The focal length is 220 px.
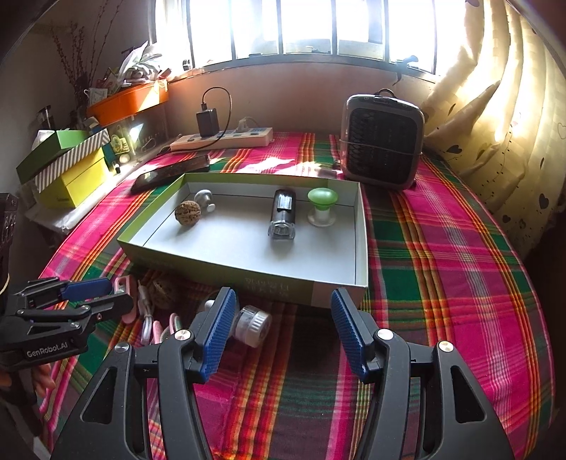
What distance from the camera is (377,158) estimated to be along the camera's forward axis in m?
0.263

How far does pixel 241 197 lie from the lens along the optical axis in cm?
28.5

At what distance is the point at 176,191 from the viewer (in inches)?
10.78

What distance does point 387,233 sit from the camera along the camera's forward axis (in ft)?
0.742

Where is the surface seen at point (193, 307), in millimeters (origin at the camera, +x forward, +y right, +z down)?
(171, -76, 60)

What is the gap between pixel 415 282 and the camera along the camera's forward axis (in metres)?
0.175

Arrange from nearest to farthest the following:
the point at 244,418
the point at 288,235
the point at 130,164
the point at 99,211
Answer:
the point at 244,418 < the point at 288,235 < the point at 99,211 < the point at 130,164

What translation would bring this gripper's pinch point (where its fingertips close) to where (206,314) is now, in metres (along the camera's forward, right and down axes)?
(-0.038, -0.035, -0.001)

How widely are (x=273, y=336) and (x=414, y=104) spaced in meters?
0.604

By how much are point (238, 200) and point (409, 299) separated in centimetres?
23.0

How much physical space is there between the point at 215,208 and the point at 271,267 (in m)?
0.121

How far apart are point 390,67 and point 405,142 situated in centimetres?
35.0

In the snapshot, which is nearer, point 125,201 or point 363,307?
point 363,307

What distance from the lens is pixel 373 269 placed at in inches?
7.54

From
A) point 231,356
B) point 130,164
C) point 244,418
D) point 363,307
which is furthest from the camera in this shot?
point 130,164

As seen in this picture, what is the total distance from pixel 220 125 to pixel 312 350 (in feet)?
2.109

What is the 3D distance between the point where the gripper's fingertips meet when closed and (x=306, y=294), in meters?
0.032

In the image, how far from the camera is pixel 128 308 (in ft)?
0.469

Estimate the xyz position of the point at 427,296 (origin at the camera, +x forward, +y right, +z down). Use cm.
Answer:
(16.2, 13.5, 5.4)

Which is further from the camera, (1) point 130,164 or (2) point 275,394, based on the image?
(1) point 130,164

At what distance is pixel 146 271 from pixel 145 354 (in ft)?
0.536

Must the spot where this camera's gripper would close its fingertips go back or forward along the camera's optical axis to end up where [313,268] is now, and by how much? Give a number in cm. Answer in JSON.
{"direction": "forward", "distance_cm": 6.6}

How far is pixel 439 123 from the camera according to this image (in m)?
0.366

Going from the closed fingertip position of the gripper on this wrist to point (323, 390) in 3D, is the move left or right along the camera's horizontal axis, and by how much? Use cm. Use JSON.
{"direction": "right", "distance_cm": 2.7}

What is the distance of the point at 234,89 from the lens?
1.657 feet

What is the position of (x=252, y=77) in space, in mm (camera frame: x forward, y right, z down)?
(474, -78, -436)

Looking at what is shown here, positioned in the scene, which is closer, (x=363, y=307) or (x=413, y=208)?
(x=363, y=307)
